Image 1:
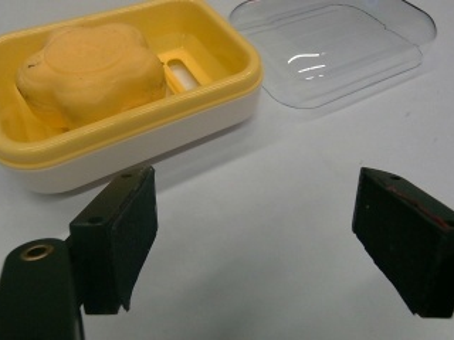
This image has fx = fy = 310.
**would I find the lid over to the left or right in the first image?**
Right

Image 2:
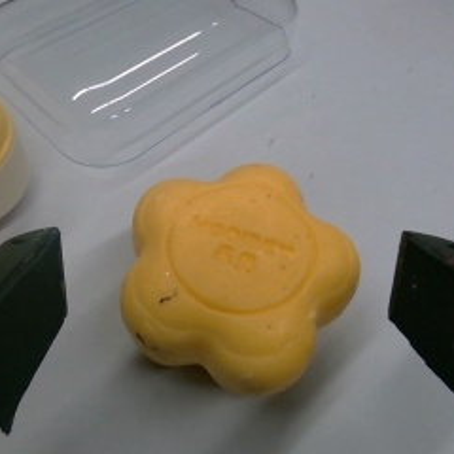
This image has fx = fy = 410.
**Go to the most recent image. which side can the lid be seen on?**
Left

